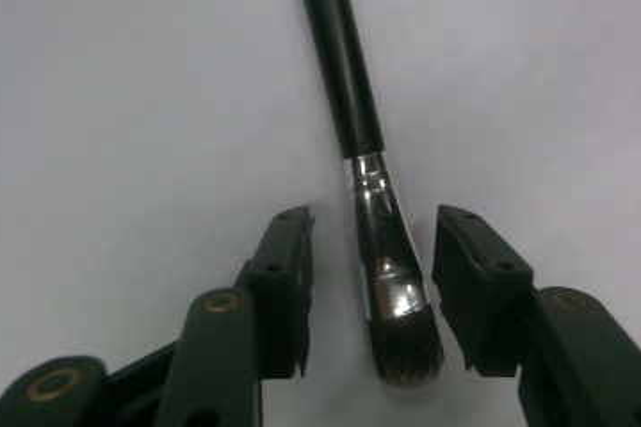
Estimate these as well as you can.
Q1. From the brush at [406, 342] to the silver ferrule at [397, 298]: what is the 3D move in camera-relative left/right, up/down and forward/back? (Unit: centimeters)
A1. left by 0 centimetres, then up by 1 centimetre, then back by 0 centimetres

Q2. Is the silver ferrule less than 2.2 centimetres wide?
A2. yes

